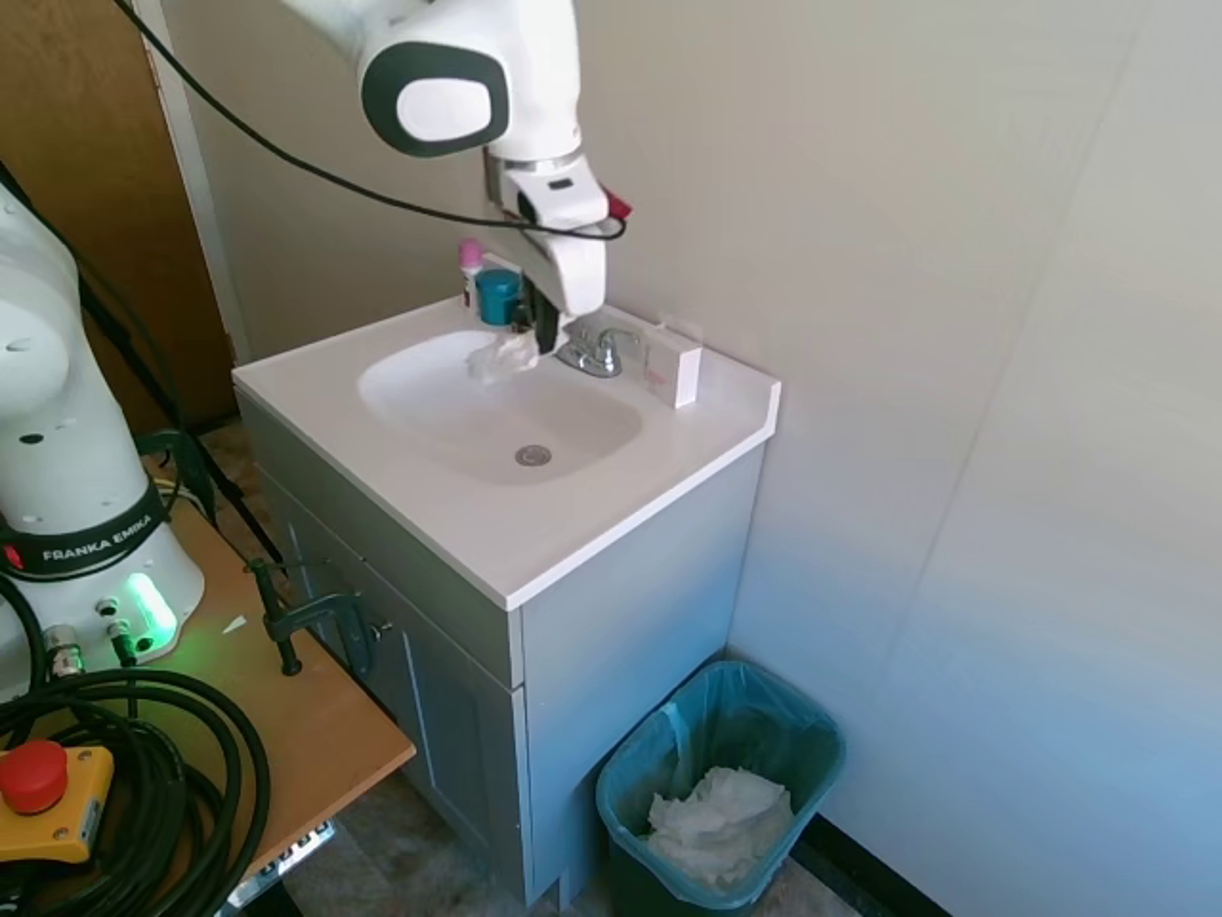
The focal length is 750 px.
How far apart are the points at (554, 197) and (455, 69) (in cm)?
12.2
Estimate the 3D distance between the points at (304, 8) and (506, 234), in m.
0.248
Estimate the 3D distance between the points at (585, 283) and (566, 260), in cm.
2.9
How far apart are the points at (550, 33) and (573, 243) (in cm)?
15.8
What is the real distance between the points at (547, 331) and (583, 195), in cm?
18.1
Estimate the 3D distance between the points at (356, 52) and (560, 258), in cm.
24.0
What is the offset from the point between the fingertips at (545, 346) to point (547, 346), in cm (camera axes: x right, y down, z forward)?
0.3, 0.1, -0.9
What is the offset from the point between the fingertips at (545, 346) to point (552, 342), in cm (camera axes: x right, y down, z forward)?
0.9, -0.3, -0.9
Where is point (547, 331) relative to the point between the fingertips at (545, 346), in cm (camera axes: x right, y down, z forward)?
0.4, -1.2, -2.6
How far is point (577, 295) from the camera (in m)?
0.668
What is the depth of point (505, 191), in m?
0.655
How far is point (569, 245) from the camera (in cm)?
64.3
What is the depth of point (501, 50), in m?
0.575
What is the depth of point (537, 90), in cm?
59.7
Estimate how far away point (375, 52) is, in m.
0.565
